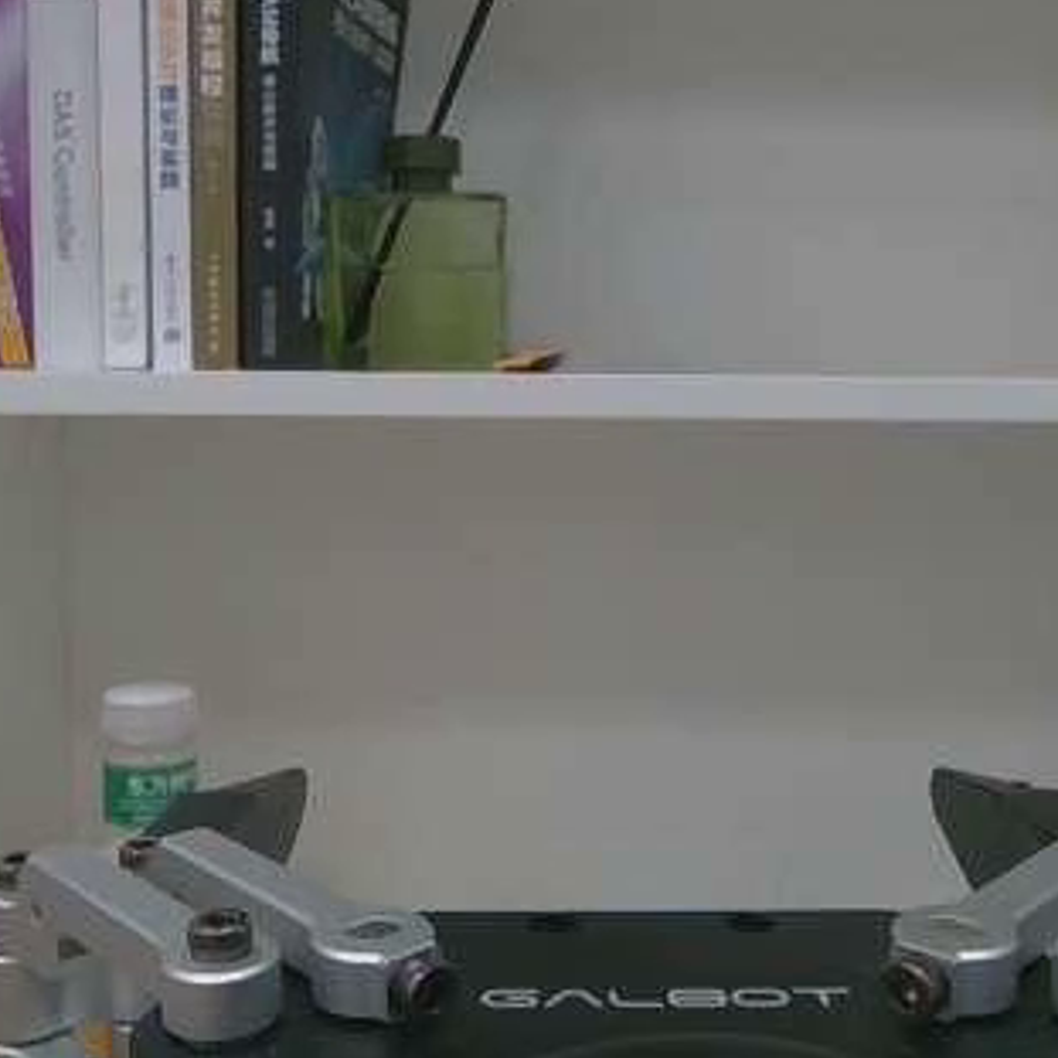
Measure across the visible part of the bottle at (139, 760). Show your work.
Real span ≈ 3.9 cm
Edge pixels: (103, 760), (195, 760)
Apparent span = 195 - 103 = 92 px
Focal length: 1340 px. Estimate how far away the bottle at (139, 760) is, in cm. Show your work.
Distance = focal length * real span / apparent span = 1340 * 3.9 / 92 = 56.8 cm
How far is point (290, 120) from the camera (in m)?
0.595
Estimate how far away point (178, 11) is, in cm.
58.3
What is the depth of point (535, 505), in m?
0.798
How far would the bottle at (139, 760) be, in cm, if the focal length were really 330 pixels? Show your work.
Distance = focal length * real span / apparent span = 330 * 3.9 / 92 = 14.0 cm
